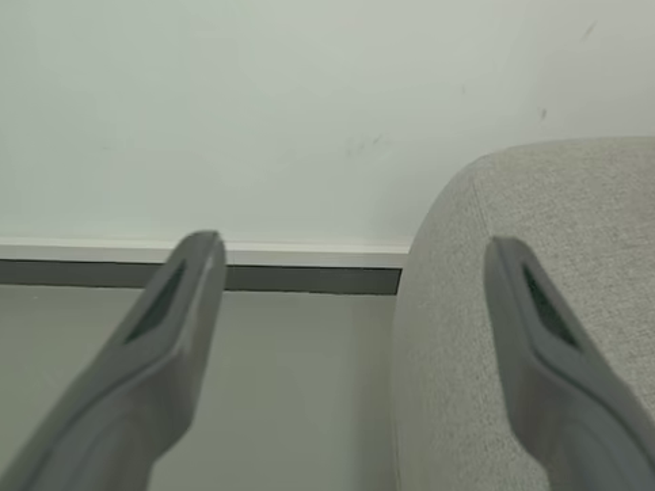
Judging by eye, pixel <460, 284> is forty centimetres from the camera.
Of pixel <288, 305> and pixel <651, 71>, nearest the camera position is pixel <651, 71>.
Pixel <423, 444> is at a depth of thirty-eight centimetres.
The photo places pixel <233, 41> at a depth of sixty-seven centimetres.
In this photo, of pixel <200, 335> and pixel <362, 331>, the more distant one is pixel <362, 331>.
